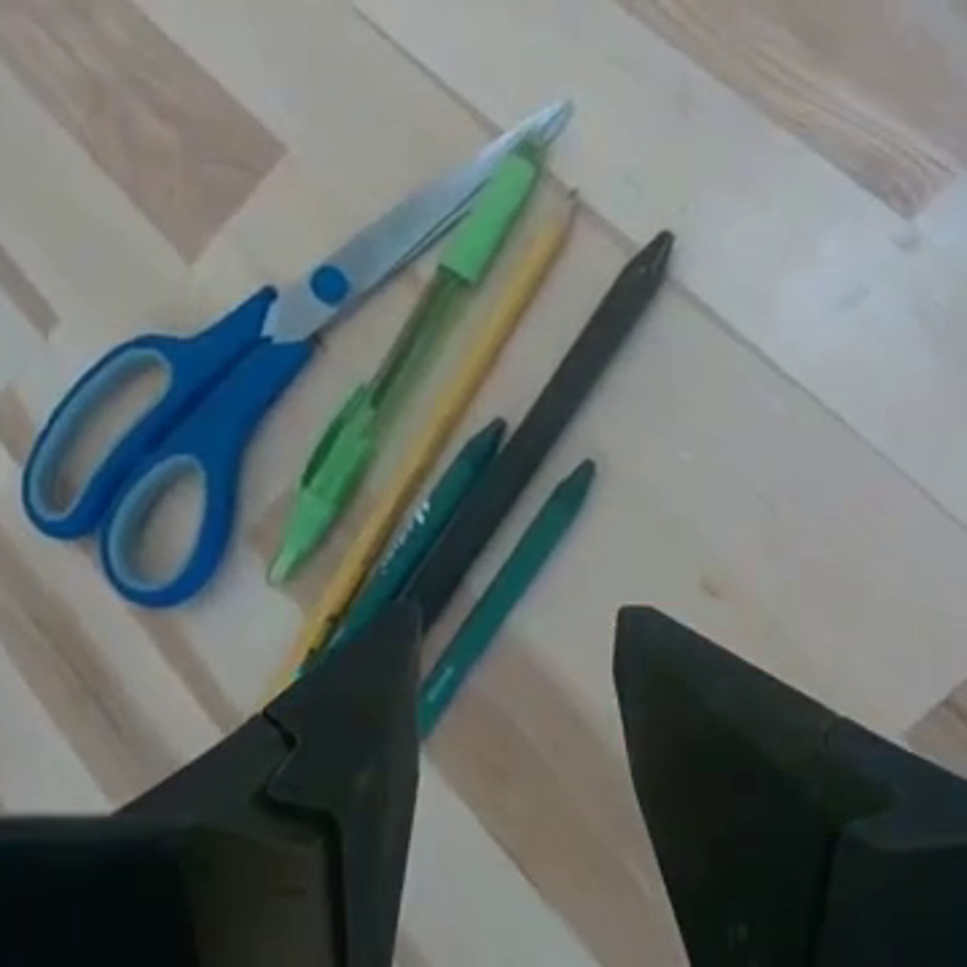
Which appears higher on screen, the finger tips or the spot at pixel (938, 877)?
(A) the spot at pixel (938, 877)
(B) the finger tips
B
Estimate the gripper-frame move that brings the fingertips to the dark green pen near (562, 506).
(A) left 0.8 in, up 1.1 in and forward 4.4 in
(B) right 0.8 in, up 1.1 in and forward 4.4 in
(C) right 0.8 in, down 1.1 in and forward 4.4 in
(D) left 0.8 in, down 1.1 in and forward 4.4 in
C
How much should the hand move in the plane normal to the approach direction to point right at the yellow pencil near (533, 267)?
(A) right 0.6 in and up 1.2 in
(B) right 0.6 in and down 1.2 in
A
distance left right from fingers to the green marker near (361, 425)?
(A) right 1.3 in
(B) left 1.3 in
B
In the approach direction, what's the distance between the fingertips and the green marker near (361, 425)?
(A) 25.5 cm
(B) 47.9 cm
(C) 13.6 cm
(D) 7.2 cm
C
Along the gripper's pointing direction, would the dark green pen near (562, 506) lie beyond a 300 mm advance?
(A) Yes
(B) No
B
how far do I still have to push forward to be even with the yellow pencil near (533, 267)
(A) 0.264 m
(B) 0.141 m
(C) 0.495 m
B
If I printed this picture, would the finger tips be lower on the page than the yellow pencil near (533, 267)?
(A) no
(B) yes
B
